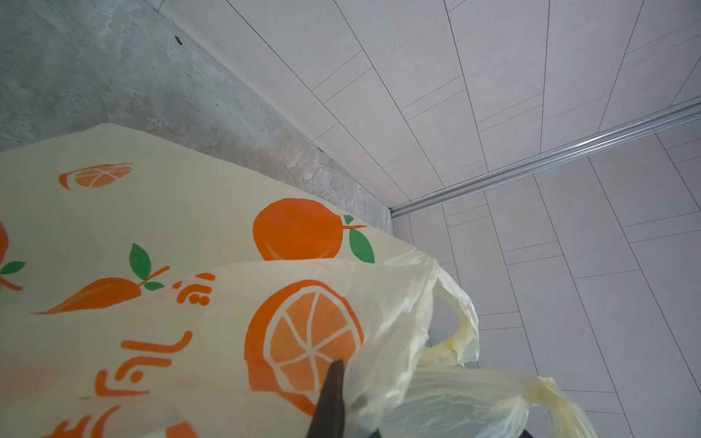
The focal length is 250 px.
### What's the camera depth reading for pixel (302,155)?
49.8cm

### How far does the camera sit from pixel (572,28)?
38.8cm

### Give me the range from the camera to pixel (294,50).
41.4cm

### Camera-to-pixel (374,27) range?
39.1cm

